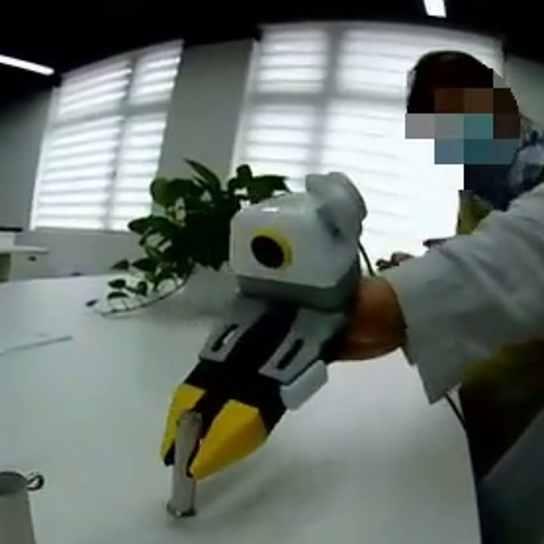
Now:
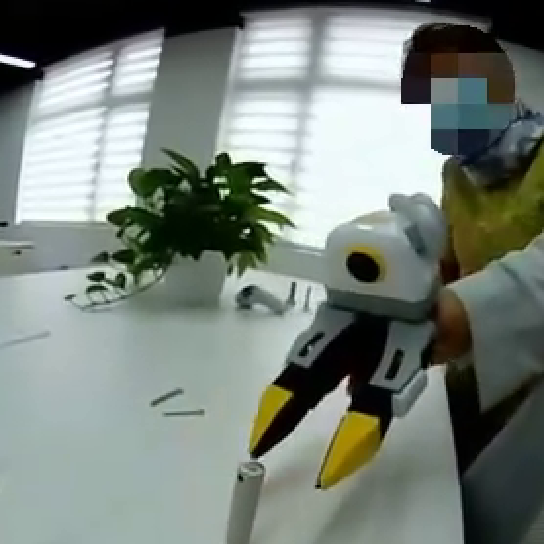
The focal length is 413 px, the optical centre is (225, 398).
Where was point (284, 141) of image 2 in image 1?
[302, 155]
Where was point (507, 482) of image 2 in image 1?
[522, 491]
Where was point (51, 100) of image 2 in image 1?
[68, 108]
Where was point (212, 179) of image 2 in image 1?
[233, 190]
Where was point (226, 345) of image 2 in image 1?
hidden
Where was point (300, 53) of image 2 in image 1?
[317, 67]
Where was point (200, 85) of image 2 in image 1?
[217, 96]
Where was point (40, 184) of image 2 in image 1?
[56, 191]
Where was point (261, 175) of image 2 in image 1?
[281, 187]
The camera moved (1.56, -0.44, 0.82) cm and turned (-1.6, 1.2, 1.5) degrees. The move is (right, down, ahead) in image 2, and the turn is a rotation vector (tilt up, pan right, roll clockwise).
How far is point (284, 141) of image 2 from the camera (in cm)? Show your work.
Match in image 1: (302, 155)
Lens distortion: too large to triangulate
Estimated depth ≈ 221.8 cm
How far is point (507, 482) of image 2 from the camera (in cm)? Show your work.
Match in image 1: (522, 491)
Lens distortion: too large to triangulate
Estimated depth ≈ 27.5 cm
